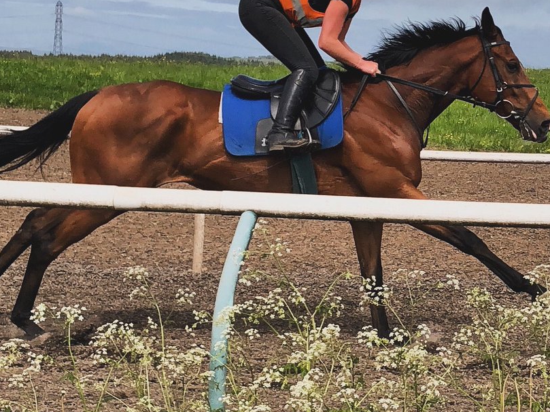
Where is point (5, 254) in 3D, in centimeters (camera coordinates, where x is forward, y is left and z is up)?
(514, 147, -27)

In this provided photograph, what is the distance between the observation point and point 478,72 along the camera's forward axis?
555 centimetres

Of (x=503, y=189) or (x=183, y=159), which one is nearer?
(x=183, y=159)

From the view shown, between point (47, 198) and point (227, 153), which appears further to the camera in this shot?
point (227, 153)

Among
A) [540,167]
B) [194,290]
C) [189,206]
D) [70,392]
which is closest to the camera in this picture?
[189,206]

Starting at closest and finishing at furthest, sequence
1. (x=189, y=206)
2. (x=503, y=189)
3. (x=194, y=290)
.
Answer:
(x=189, y=206) → (x=194, y=290) → (x=503, y=189)

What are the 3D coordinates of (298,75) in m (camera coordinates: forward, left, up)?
(5.08, -0.13, 0.71)

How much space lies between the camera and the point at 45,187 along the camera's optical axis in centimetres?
252

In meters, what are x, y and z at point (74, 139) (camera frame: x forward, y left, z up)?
(5.16, 1.10, 0.37)

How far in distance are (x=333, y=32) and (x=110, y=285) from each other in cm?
245

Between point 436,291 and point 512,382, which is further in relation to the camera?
point 436,291

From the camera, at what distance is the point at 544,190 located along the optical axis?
11770 millimetres

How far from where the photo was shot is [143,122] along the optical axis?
5.11m

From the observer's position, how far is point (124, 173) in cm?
510

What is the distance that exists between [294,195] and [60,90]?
17607mm

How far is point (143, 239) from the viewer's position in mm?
8438

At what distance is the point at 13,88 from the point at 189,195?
17.9m

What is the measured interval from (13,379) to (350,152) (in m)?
2.89

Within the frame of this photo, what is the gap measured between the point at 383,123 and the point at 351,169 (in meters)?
0.32

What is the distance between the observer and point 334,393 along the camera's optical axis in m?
3.18

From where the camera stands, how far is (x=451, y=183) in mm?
11911

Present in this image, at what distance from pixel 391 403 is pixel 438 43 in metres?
3.52

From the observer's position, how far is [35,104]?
17.7 metres
